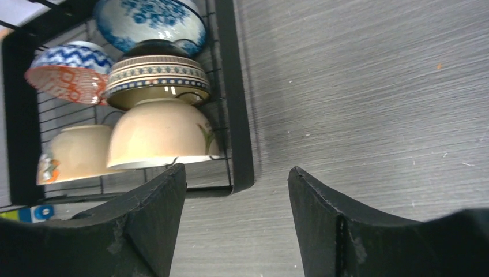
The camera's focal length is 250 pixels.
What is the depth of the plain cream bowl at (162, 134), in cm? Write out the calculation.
Physical size ~ 9.6 cm
Opposite edges: (111, 137), (210, 127)
Size in the image = sqrt((210 - 111)**2 + (137 - 127)**2) = 100 px
Distance from the camera = focal length * physical size / size in the image = 250 * 9.6 / 100 = 24.0 cm
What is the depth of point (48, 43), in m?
0.430
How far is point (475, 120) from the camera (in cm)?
21.9
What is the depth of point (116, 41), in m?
0.295
